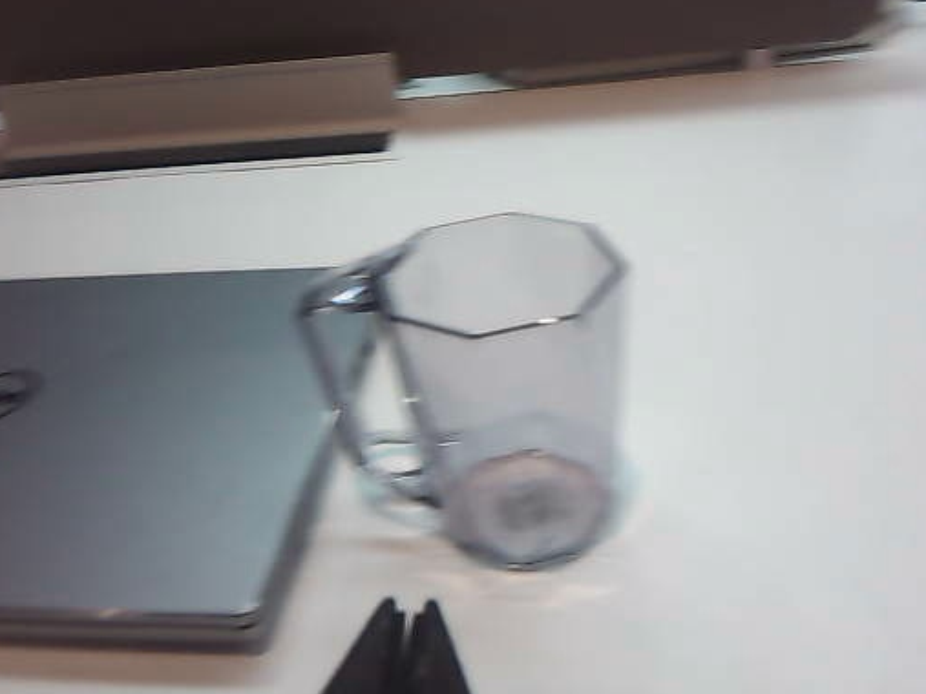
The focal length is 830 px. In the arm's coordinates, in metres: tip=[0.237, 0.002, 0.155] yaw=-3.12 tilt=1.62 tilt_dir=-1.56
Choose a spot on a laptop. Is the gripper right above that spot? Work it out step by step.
Laptop: at (115, 441)
Going straight down, the gripper lands: below the picture
Gap right in the picture: about -0.159 m
Gap up in the picture: about 0.203 m
Picture right, in the arm's axes = (cos(yaw), sin(yaw)) = (cos(-3.12), sin(-3.12)) = (-1.000, -0.022)
Picture up, in the arm's axes = (-sin(yaw), cos(yaw)) = (0.022, -1.000)
Move = gap right * picture right + gap up * picture up = -0.159 * (-1.000, -0.022) + 0.203 * (0.022, -1.000) = (0.163, -0.200) m
New position = tip + move = (0.237, 0.002) + (0.163, -0.200) = (0.400, -0.198) m
Length of the move = sqrt(0.163^2 + (-0.200)^2) = 0.258 m
Lined up (within 0.02 m)? 0.258 >= 0.02, so no
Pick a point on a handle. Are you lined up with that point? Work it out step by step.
Handle: at (342, 291)
Going straight down, the gripper lands: below the picture
Gap right in the picture: about -0.046 m
Gap up in the picture: about 0.173 m
Picture right, in the arm's axes = (cos(yaw), sin(yaw)) = (cos(-3.12), sin(-3.12)) = (-1.000, -0.022)
Picture up, in the arm's axes = (-sin(yaw), cos(yaw)) = (0.022, -1.000)
Move = gap right * picture right + gap up * picture up = -0.046 * (-1.000, -0.022) + 0.173 * (0.022, -1.000) = (0.050, -0.172) m
New position = tip + move = (0.237, 0.002) + (0.050, -0.172) = (0.287, -0.170) m
Length of the move = sqrt(0.050^2 + (-0.172)^2) = 0.179 m
Lined up (within 0.02 m)? 0.179 >= 0.02, so no
